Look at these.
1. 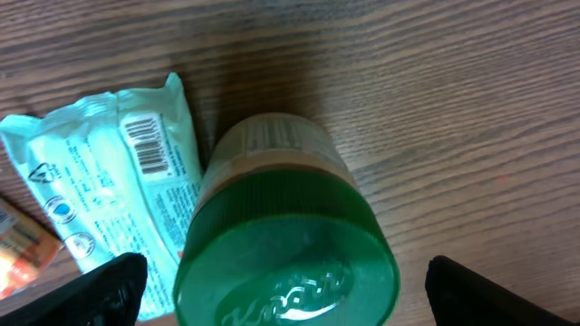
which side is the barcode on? left
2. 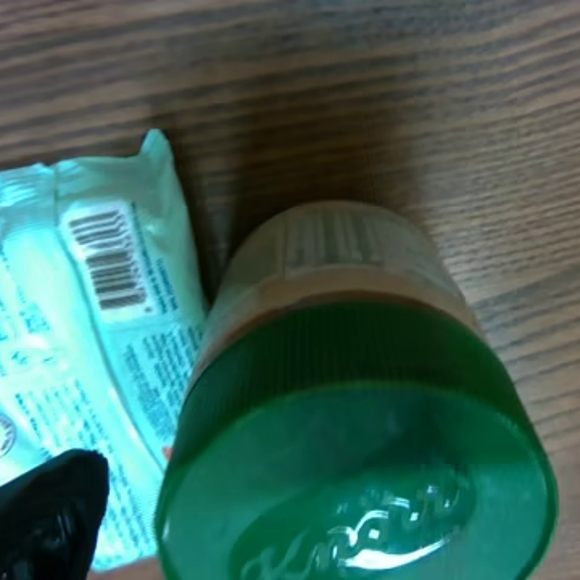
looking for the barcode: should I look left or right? left
